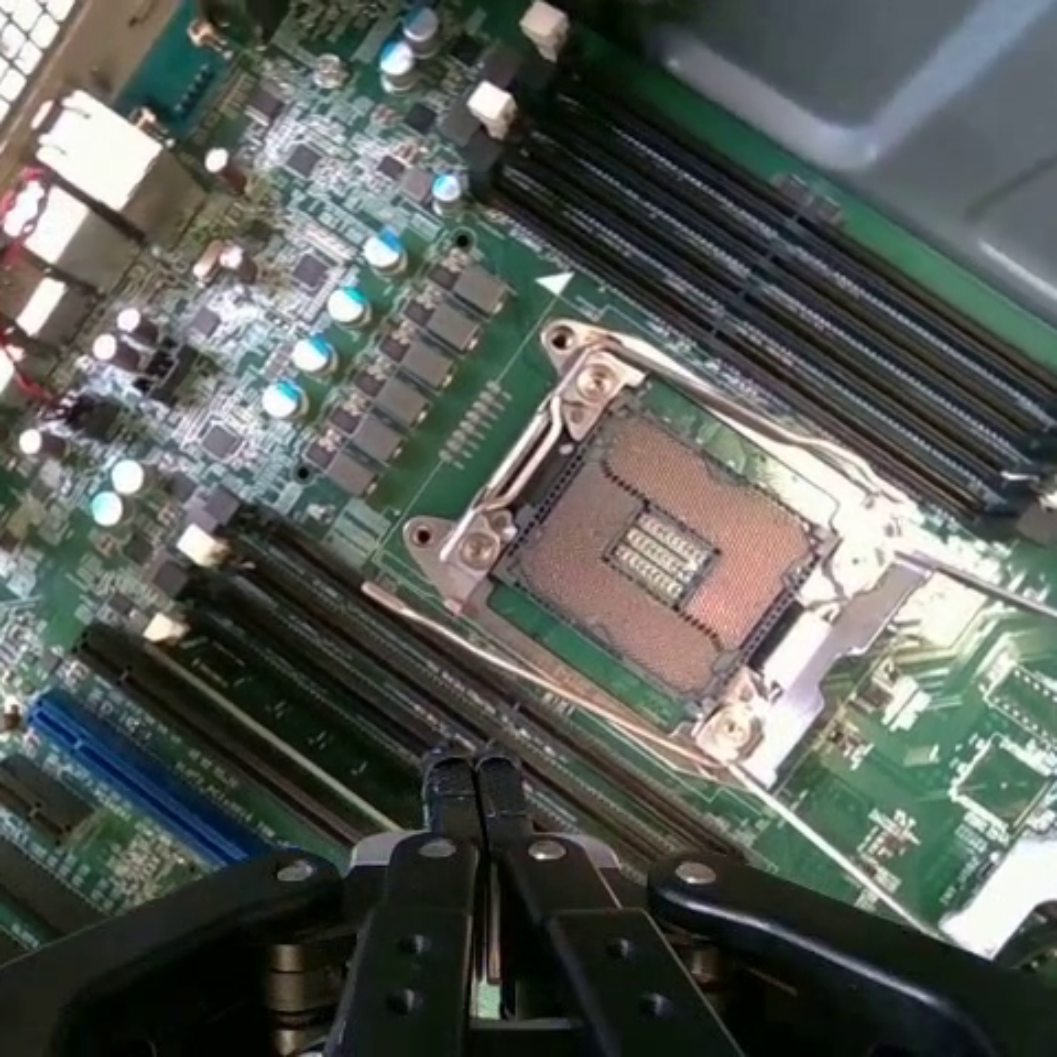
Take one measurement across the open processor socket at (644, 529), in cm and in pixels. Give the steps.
Physical size ≈ 8.4 cm
Edge pixels: (518, 441), (833, 663)
Apparent size = sqrt((833 - 518)^2 + (663 - 441)^2) = 385 px
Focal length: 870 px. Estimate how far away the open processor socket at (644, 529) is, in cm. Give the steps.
Distance from the camera = focal length * physical size / apparent size = 870 * 8.4 / 385 = 19.0 cm
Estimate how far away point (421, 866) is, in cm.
10.6
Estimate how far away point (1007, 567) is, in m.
0.191
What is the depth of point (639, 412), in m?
0.196
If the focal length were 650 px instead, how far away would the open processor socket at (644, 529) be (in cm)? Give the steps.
Distance from the camera = focal length * physical size / apparent size = 650 * 8.4 / 385 = 14.2 cm
